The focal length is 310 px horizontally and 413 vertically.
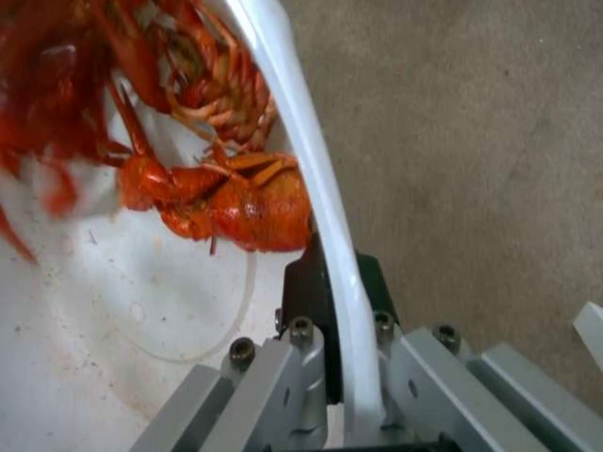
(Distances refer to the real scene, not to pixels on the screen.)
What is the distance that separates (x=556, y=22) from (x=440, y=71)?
20.6 centimetres

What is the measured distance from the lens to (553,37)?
22.63 inches

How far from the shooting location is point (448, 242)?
2.115 feet

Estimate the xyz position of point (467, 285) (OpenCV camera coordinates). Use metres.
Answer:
(0.348, 0.095, 0.645)

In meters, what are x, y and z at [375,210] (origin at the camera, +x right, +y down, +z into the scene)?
(0.160, -0.023, 0.668)

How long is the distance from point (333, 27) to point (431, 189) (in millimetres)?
331

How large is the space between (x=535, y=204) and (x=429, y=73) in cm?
28.6

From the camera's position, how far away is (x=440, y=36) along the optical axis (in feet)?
2.025

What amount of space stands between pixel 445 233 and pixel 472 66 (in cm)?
25.4

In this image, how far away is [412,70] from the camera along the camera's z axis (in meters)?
0.634

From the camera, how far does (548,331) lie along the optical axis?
625 millimetres

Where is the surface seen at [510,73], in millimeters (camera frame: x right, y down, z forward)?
(407, -220, 596)

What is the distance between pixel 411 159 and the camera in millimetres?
645

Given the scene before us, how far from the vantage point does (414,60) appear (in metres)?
0.632

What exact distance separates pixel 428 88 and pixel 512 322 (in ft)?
1.324

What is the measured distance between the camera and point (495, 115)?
0.608m

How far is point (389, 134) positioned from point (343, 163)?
0.350ft

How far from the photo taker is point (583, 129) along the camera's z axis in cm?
58.0
